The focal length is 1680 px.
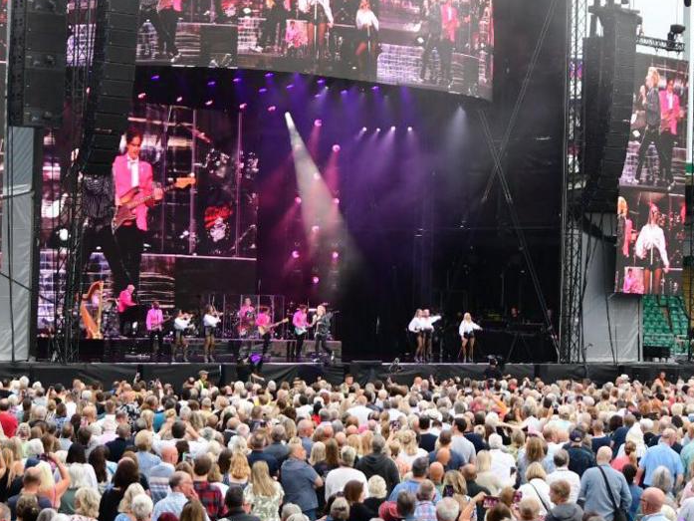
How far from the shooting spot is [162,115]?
36351 millimetres

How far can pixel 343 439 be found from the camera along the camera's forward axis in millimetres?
13420

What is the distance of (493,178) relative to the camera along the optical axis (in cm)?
3923

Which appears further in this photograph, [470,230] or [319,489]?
[470,230]

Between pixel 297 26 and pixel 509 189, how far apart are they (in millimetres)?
8929

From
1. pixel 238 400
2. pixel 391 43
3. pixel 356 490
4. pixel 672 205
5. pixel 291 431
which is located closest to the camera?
pixel 356 490

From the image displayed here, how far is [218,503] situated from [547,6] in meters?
28.2

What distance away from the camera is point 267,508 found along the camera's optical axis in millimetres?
11117

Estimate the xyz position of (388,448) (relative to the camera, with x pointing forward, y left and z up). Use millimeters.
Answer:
(13297, -328, -1481)

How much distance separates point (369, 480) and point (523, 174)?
2779cm

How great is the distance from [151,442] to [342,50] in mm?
20583

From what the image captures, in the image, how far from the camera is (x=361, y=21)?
32.6 metres

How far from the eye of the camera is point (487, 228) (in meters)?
39.3

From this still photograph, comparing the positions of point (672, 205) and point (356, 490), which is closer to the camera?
point (356, 490)

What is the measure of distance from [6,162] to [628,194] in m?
14.6

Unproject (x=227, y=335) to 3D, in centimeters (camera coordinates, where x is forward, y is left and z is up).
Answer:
(3745, 266, -166)

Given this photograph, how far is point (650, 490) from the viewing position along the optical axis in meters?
10.2

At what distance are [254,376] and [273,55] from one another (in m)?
8.26

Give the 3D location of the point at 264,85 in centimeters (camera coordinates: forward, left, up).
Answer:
(3660, 180, 383)

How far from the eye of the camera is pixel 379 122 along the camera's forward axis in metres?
39.4

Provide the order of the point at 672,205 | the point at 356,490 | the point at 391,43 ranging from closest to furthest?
1. the point at 356,490
2. the point at 391,43
3. the point at 672,205

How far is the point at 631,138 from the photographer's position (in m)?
37.7
